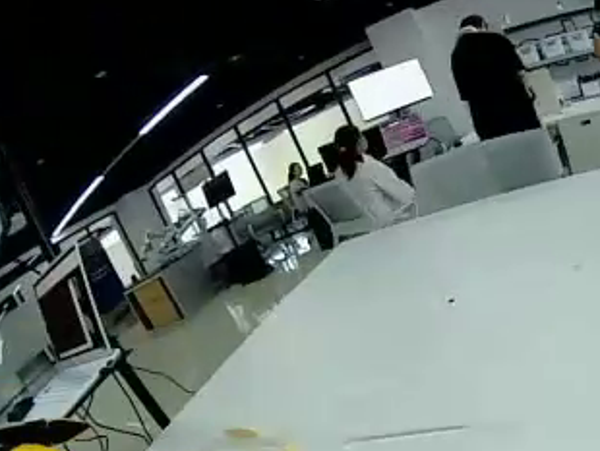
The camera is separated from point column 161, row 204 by 577 cm.
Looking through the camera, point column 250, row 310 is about 398 cm away.
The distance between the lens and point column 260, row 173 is 589 cm.
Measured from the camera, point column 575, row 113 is 230 cm away.
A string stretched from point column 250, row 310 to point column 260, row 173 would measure 249 cm.
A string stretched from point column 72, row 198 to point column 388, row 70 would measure 491 cm.
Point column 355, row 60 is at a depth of 539 cm.
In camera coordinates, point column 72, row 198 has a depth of 559 cm.
